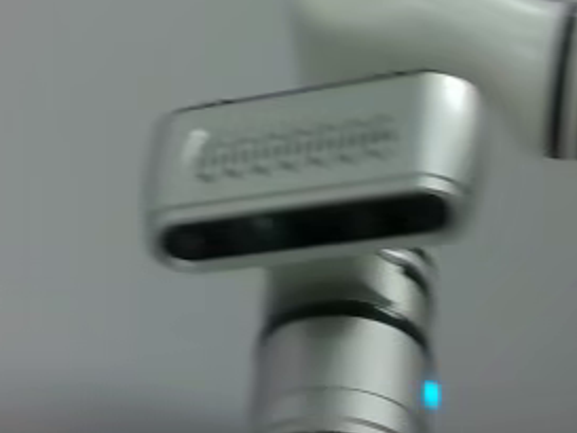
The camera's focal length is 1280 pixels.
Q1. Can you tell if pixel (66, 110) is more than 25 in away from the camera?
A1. yep

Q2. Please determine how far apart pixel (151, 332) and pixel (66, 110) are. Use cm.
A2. 16.5 cm

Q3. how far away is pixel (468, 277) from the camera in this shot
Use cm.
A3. 87.7 cm

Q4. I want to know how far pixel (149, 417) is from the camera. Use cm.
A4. 90.3 cm

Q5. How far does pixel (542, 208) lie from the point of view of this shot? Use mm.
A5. 865 mm

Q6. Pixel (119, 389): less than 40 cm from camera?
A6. nope

